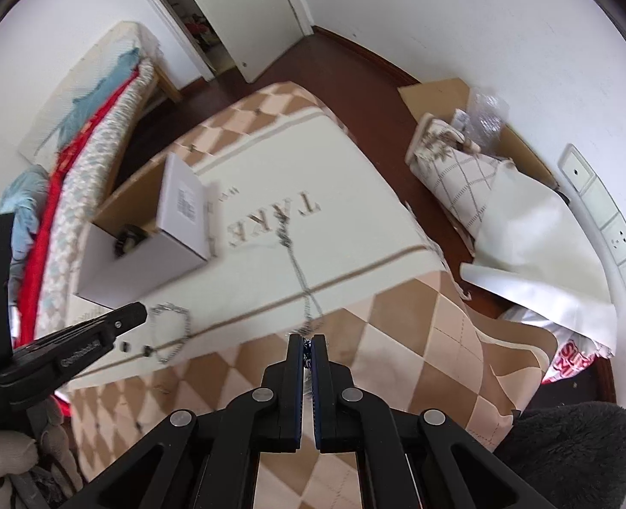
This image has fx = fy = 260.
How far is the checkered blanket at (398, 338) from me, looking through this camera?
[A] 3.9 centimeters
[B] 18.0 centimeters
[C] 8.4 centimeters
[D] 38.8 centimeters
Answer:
[B]
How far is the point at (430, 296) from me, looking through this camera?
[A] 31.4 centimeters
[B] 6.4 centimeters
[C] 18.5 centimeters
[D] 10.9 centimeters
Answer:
[C]
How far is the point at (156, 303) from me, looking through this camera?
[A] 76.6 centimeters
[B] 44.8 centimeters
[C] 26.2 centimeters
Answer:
[C]
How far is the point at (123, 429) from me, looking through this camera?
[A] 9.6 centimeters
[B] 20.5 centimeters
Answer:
[B]
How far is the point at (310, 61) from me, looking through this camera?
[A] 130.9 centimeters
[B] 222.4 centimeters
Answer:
[A]
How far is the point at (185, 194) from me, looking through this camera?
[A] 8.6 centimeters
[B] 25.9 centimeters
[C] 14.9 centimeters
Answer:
[B]
